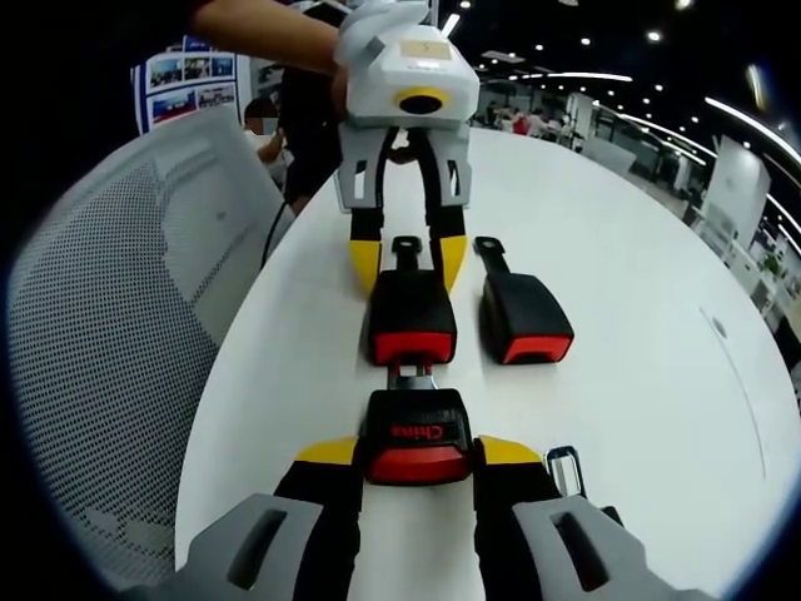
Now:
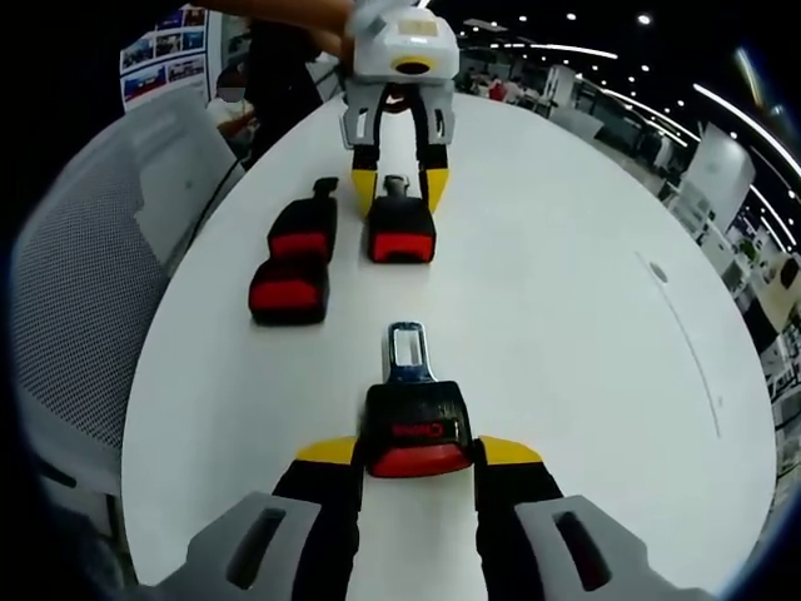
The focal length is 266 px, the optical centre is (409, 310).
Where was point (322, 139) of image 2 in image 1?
hidden
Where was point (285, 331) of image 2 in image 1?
hidden
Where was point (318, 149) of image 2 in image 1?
hidden
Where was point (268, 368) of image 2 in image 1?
[382, 505]
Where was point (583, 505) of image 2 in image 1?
on the gripper
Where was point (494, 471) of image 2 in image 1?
on the gripper
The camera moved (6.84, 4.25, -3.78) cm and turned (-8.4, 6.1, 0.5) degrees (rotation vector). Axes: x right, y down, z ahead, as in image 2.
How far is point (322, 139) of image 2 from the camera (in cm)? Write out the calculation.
In image 1: hidden, so can't triangulate
Depth ≈ 40.9 cm
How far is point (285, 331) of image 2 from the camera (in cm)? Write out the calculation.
In image 1: hidden, so can't triangulate
Depth ≈ 17.3 cm
